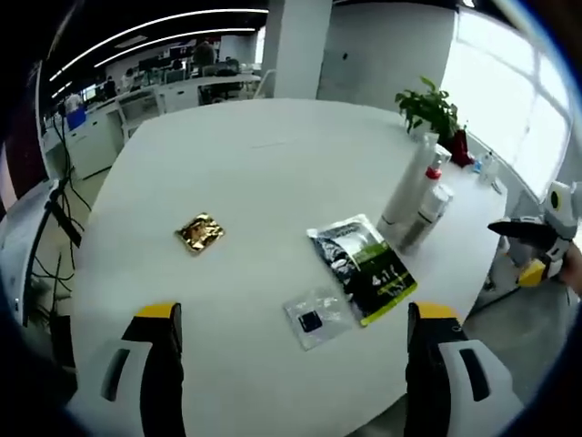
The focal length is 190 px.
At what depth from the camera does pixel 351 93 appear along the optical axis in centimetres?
263.5

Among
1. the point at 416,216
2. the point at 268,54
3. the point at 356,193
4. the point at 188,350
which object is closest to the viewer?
the point at 188,350

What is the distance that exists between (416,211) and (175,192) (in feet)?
1.389

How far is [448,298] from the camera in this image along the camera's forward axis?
0.740ft

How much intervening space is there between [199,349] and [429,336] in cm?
21.6

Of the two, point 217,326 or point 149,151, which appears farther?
point 149,151

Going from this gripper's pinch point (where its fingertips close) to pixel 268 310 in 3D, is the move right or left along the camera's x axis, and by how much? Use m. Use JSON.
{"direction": "left", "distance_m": 0.028}

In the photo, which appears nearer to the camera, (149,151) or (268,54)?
(149,151)

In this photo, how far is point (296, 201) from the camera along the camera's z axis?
34.1 cm

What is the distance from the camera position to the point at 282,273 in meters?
0.242

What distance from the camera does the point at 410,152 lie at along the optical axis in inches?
24.93

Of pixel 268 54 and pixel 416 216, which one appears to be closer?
pixel 416 216

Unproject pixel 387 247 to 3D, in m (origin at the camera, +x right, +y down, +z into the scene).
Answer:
(0.151, 0.047, 0.286)

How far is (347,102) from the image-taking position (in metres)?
2.791

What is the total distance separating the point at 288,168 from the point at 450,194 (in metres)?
0.322

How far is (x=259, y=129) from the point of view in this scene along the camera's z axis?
1.840 feet

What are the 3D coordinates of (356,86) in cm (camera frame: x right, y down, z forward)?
(99.4, -214.4, 250.2)

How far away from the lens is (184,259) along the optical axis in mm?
234

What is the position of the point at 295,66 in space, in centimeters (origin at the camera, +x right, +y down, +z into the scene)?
(-0.2, -216.9, 213.9)

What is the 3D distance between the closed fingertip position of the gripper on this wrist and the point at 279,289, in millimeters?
110

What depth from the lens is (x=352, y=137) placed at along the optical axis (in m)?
0.609

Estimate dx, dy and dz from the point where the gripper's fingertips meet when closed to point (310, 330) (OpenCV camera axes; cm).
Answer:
(2.0, 7.8, 6.9)

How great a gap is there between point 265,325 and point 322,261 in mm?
116

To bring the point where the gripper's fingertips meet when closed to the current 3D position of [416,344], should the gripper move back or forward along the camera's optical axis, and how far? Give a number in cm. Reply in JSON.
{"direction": "back", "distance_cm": 6.3}

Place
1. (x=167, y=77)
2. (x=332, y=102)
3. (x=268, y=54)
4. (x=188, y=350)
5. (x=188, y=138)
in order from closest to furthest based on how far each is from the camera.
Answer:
1. (x=188, y=350)
2. (x=188, y=138)
3. (x=332, y=102)
4. (x=268, y=54)
5. (x=167, y=77)

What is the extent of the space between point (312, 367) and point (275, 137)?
54.1 cm

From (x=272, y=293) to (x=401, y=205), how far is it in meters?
0.220
